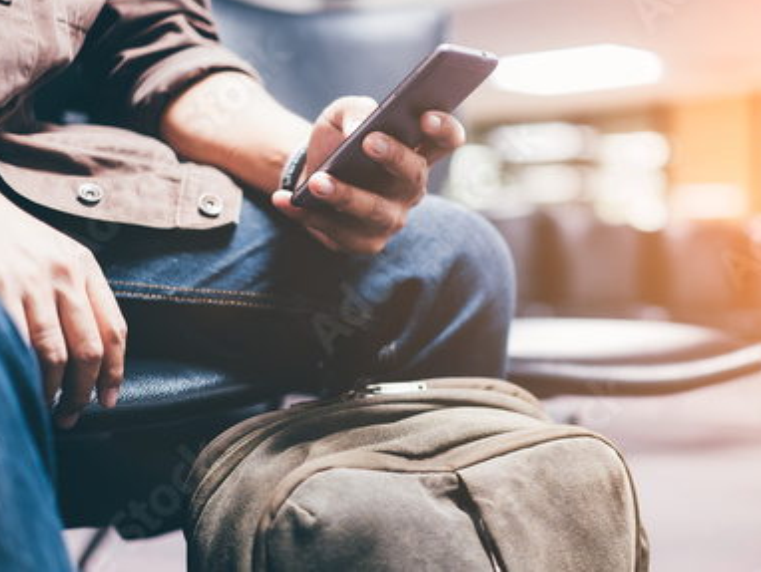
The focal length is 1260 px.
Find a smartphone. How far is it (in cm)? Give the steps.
Pixel: (405, 114)
Opposite edges: (299, 206), (479, 50)
Apparent size = sqrt((479 - 299)**2 + (206 - 50)**2) = 238 px
True size ~ 14.8 cm
Distance from the camera = focal length * true size / apparent size = 1260 * 14.8 / 238 = 78.4 cm
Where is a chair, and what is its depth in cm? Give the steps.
Pixel: (198, 393)
Opposite edges: (82, 565), (337, 10)
Apparent size = sqrt((337 - 82)**2 + (565 - 10)**2) = 611 px
True size ~ 41.2 cm
Distance from the camera = focal length * true size / apparent size = 1260 * 41.2 / 611 = 85.0 cm
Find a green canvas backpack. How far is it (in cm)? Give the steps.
Pixel: (413, 487)
Opposite edges: (186, 487), (632, 487)
Apparent size = 632 - 186 = 446 px
True size ~ 26.9 cm
Distance from the camera = focal length * true size / apparent size = 1260 * 26.9 / 446 = 76.0 cm
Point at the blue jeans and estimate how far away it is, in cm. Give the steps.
Pixel: (319, 295)
Opposite edges: (112, 287), (510, 307)
Apparent size = sqrt((510 - 112)**2 + (307 - 287)**2) = 399 px
True size ~ 26.9 cm
Distance from the camera = focal length * true size / apparent size = 1260 * 26.9 / 399 = 84.9 cm
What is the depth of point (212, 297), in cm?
81.3
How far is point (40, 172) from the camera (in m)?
0.808
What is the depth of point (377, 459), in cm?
74.5
